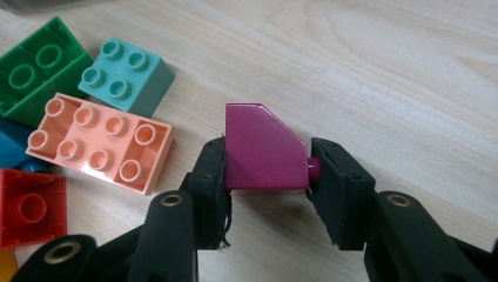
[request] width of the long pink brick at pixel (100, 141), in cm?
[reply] 3.1 cm.
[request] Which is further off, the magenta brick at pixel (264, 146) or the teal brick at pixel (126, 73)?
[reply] The teal brick.
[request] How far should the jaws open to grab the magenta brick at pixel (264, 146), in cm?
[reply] 2.8 cm.
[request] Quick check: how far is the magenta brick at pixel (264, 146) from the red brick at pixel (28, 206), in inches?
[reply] 4.3 in.
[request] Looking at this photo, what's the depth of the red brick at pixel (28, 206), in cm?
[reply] 11.3 cm.
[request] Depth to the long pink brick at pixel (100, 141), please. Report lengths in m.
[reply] 0.114 m.
